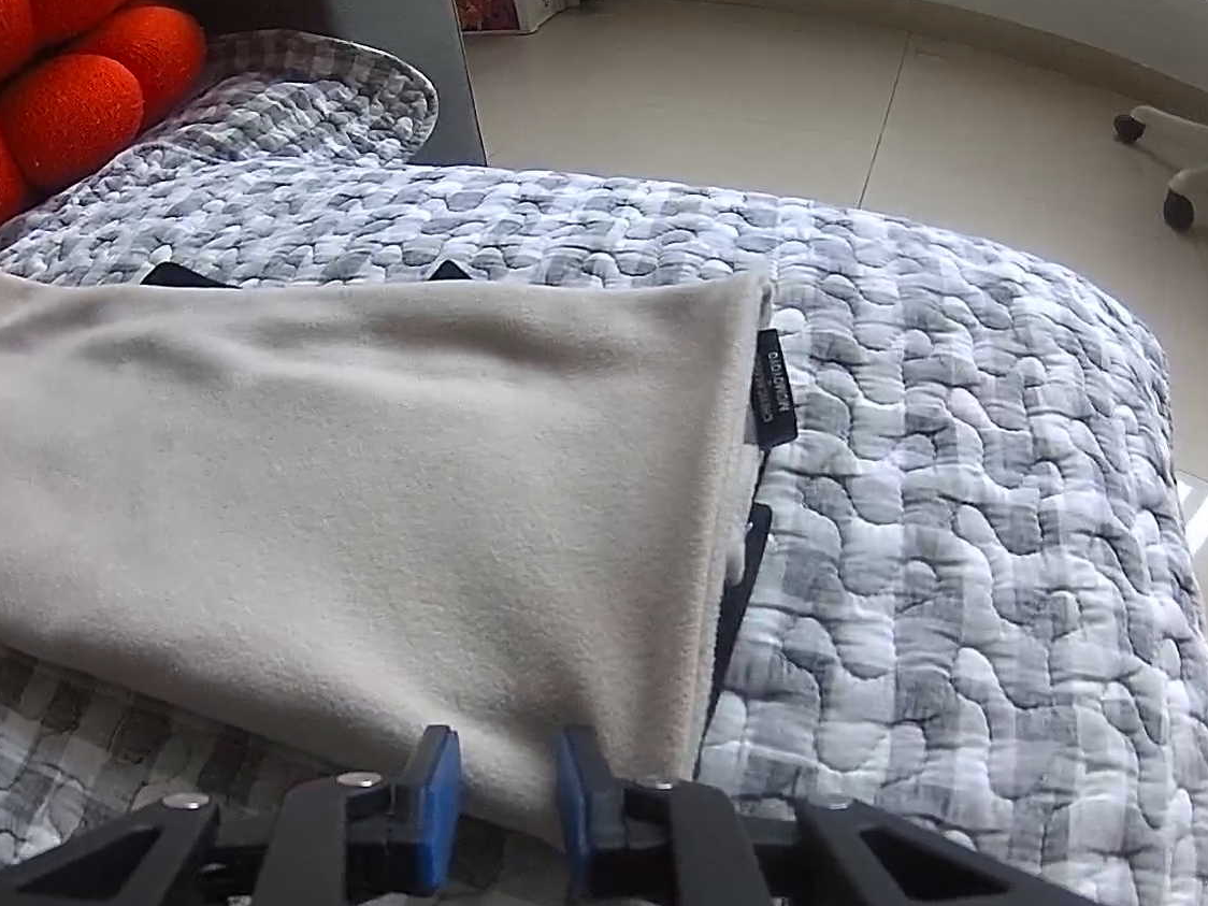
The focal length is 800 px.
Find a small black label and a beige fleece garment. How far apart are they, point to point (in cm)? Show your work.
Small black label: at (768, 396), depth ≈ 21.2 cm
Beige fleece garment: at (333, 522), depth ≈ 21.5 cm
Gap across the image ≈ 12.5 cm
Depth gap = 21.5 - 21.2 = 0.3 cm
Straight-line distance = sqrt(gap across the image^2 + depth gap^2) = sqrt(12.5^2 + 0.3^2) = 12.5 cm
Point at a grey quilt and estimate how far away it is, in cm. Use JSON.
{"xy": [972, 644], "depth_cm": 18.5}
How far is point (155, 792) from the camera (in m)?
0.201
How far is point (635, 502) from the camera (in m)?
0.192
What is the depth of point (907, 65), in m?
1.306
